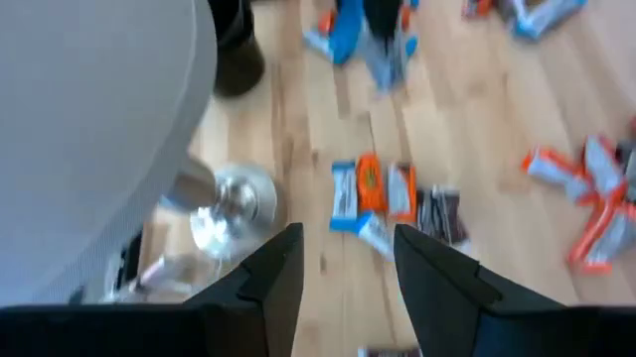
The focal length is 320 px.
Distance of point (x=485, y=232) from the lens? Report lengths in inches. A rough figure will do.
14 inches.
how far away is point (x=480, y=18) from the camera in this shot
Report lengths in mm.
457 millimeters.
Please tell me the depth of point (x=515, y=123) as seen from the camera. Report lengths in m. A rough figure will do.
0.39 meters.
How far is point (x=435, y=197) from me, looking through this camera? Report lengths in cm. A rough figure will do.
37 centimeters.
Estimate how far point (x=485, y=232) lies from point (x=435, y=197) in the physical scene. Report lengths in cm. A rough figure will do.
7 centimeters.
